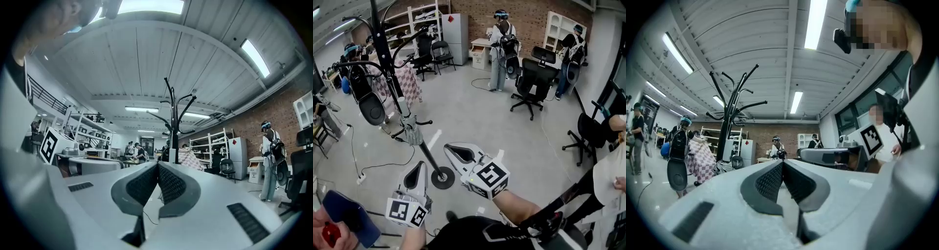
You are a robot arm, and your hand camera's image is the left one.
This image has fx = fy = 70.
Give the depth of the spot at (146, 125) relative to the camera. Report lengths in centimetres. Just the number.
415.8

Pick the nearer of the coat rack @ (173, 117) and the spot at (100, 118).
coat rack @ (173, 117)

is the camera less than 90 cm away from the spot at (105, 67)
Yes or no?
No.

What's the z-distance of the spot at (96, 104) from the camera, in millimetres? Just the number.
2514

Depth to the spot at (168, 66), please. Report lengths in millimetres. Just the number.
1363

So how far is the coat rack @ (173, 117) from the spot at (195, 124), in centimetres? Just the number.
421.8

